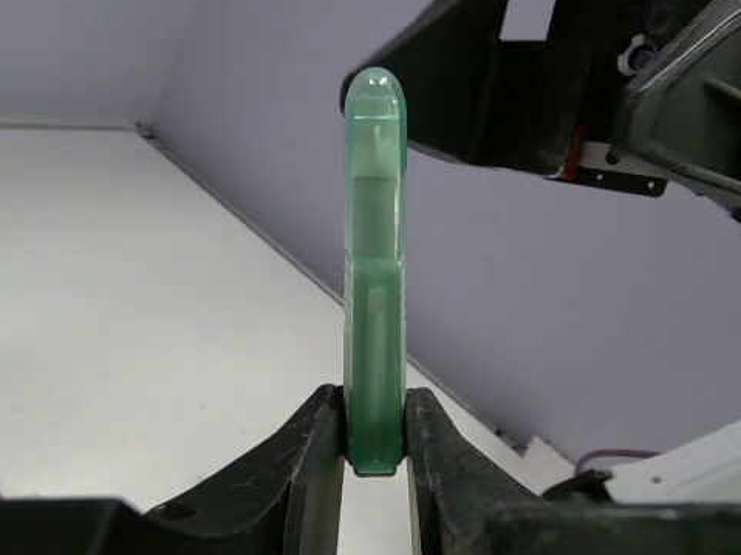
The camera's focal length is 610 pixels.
<question>Ignore everything else; how wide is the long translucent green plastic cap at (375, 99)? (in cm) A rough figure will do. Digits only.</question>
<answer>1</answer>
<question>How long is the long translucent green plastic cap at (375, 99)? (in cm) A rough figure will do. Digits only.</question>
<answer>8</answer>
<question>I'd like the distance from the camera to the long translucent green plastic cap at (375, 99). (in cm) A rough figure will do. Digits only.</question>
<answer>12</answer>
